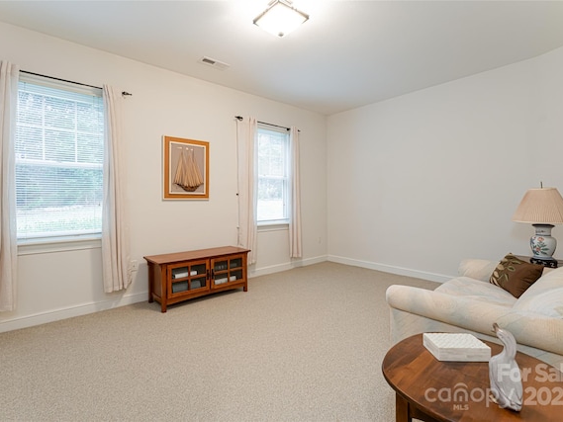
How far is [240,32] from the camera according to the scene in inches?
110

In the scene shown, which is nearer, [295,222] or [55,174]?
[55,174]

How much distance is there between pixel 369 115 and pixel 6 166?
4.67m

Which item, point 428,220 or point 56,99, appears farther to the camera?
point 428,220

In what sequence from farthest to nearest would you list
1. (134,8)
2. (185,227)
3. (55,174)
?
1. (185,227)
2. (55,174)
3. (134,8)

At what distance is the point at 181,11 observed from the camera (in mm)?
2509

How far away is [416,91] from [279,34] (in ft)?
8.72

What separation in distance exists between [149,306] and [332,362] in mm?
2161

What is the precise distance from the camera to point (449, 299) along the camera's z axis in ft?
5.24

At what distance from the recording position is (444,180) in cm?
409

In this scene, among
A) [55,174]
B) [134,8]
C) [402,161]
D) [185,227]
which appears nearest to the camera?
[134,8]

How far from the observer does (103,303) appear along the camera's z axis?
3.19 meters

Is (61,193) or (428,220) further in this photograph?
(428,220)

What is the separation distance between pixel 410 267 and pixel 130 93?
4.38 metres

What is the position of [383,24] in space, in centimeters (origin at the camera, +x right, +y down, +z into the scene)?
(92, -168, 267)

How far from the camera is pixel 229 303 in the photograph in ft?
11.1

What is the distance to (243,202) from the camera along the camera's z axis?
4.34 m

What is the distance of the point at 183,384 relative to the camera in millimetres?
1889

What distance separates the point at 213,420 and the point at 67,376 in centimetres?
113

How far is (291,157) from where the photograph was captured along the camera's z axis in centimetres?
494

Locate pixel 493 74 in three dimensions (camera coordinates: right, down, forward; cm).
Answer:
(258, -166, 359)

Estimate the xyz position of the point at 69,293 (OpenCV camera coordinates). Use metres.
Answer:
(-2.13, 0.83, 3.00)

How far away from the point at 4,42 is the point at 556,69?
5398mm
